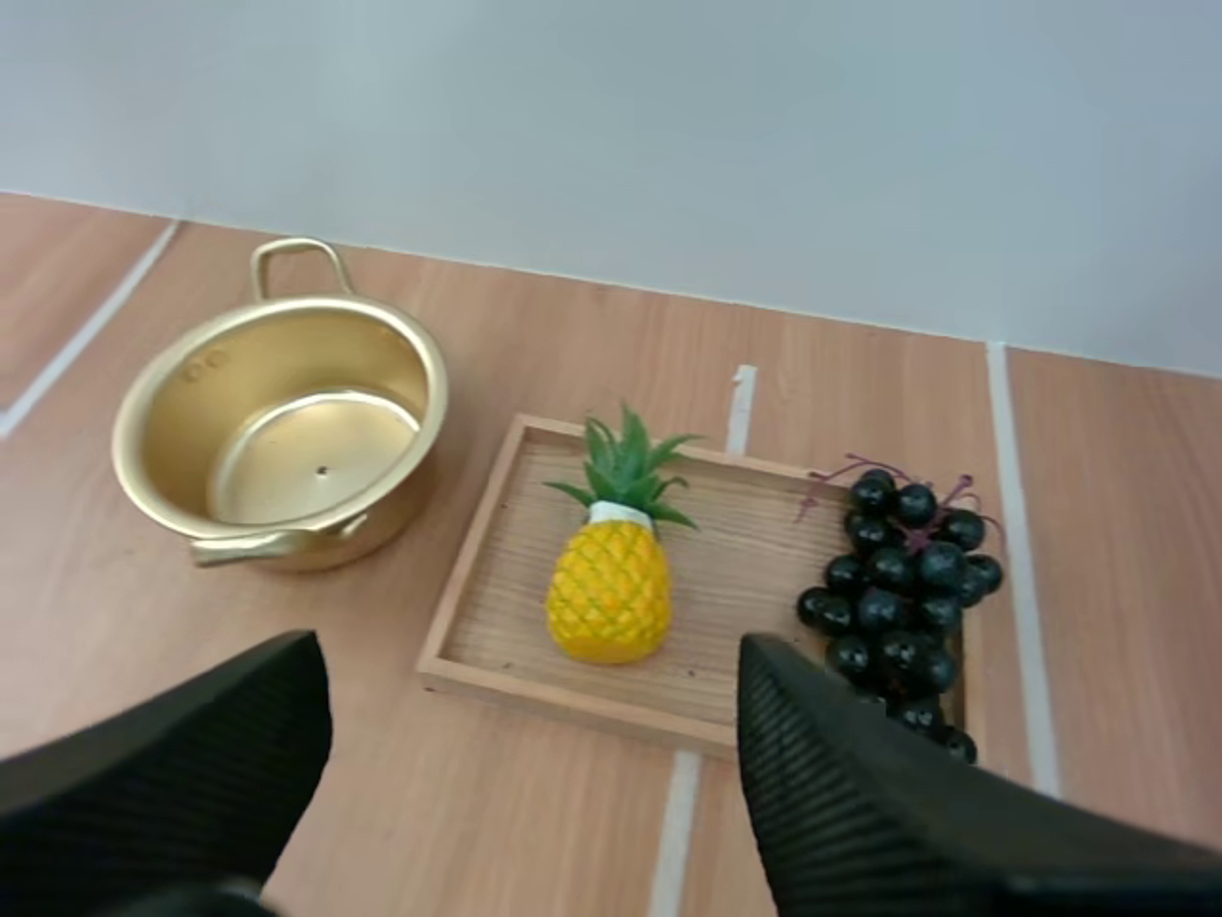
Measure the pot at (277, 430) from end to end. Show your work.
Real span ~ 16.5 cm
Edges: (187, 539), (399, 313)
Apparent span = sqrt((399 - 187)**2 + (539 - 313)**2) = 310 px
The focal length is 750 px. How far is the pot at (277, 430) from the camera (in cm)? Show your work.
Distance from the camera = focal length * real span / apparent span = 750 * 16.5 / 310 = 39.9 cm
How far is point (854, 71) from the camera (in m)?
0.38
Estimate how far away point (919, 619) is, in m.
0.34
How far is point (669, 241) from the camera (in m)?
0.50
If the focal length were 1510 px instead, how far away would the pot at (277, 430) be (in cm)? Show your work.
Distance from the camera = focal length * real span / apparent span = 1510 * 16.5 / 310 = 80.4 cm
